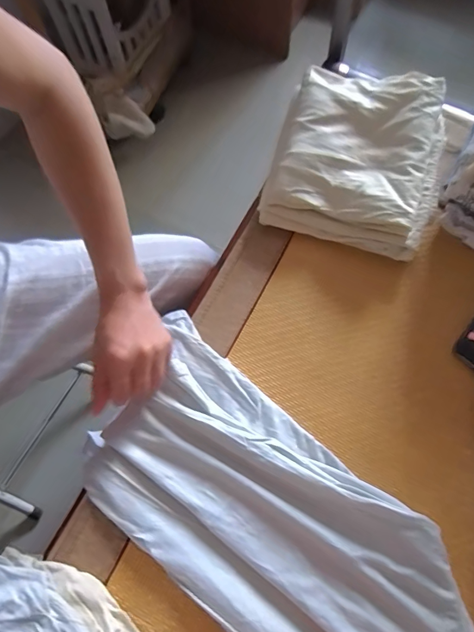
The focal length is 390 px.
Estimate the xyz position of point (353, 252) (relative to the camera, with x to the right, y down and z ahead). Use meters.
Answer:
(0.152, -0.083, 0.501)

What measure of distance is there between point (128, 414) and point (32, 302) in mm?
164

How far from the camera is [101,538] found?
0.398 m

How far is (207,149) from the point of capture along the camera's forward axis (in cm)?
139.0

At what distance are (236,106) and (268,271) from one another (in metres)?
1.055

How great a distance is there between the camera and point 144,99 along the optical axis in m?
1.150

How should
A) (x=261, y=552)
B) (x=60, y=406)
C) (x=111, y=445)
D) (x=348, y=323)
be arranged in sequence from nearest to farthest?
(x=261, y=552) → (x=111, y=445) → (x=348, y=323) → (x=60, y=406)

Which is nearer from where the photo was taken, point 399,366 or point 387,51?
point 399,366

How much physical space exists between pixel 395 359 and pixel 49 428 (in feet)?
2.342

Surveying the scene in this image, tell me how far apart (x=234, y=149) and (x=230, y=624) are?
134.5 cm

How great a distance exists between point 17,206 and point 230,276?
997mm

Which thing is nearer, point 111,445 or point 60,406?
point 111,445

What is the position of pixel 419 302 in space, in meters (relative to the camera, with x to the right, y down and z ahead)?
(0.226, -0.016, 0.471)

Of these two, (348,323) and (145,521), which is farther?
(348,323)

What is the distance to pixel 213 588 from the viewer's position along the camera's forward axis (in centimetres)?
36.5

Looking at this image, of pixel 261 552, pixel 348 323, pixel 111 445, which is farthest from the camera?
pixel 348 323

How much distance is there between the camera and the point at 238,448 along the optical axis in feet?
1.309

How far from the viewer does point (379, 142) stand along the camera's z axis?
479 mm

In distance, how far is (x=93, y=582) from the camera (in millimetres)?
378

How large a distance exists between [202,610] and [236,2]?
1387mm

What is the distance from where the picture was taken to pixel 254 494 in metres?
0.390

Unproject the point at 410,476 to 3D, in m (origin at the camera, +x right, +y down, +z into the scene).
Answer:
(0.183, 0.169, 0.405)

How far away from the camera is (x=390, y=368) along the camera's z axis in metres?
0.445
